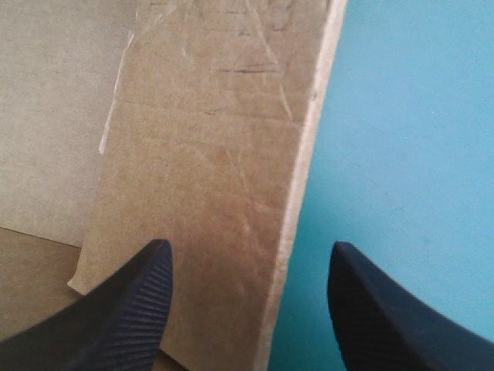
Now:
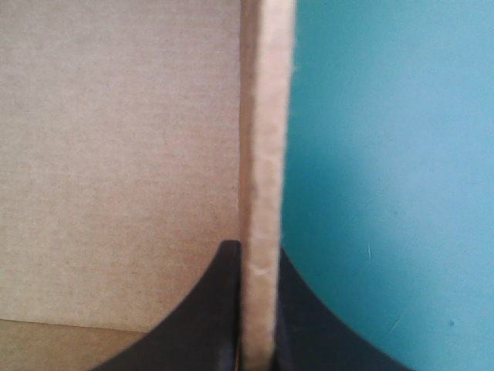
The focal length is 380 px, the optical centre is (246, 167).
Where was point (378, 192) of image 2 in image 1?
[401, 205]
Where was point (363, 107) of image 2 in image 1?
[403, 66]
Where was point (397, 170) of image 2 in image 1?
[437, 177]
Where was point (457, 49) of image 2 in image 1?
out of view
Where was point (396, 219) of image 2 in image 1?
[419, 250]
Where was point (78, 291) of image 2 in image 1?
out of view
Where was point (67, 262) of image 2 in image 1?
out of view
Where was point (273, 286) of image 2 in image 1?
moved
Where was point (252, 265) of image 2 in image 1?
moved
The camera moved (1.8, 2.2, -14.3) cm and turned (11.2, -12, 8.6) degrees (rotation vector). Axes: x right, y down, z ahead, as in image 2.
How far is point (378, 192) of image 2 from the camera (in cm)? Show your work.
In image 1: (401, 205)
Lens distortion: small
Without the rotation = (401, 205) rotated by (-11.2, 12, -8.6) degrees = (523, 258)
Disparity in x = 523 - 378 = 145 px
Pixels from centre = 523 - 246 = 277 px
Depth = (focal length * move right - pixels from centre * move ahead) / disparity = (380 * 1.8 - 277 * (-14.3)) / 145 = (684 - (-3961.1)) / 145 = 4645.1 / 145 = 32.0 cm
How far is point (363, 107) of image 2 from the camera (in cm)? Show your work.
In image 1: (403, 66)
Lens distortion: small
Without the rotation = (403, 66) rotated by (-11.2, 12, -8.6) degrees = (484, 106)
Disparity in x = 484 - 363 = 121 px
Pixels from centre = 484 - 246 = 238 px
Depth = (focal length * move right - pixels from centre * move ahead) / disparity = (380 * 1.8 - 238 * (-14.3)) / 121 = (684 - (-3403.4)) / 121 = 4087.4 / 121 = 33.8 cm
